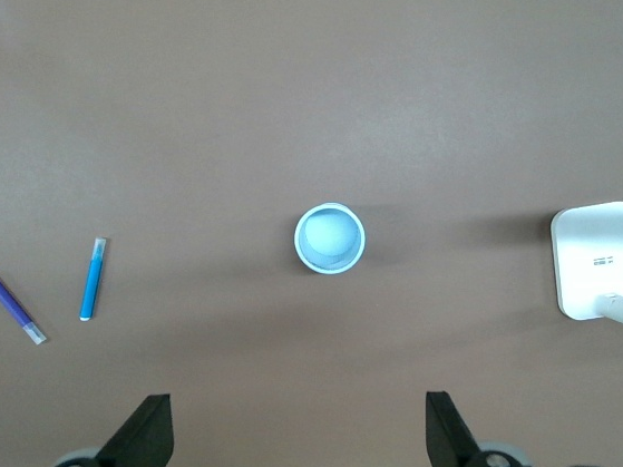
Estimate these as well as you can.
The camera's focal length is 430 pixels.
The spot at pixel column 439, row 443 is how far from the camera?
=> 128 mm
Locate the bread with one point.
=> The camera can't see the bread from here.
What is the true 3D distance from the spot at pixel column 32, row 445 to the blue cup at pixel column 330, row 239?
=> 602 mm
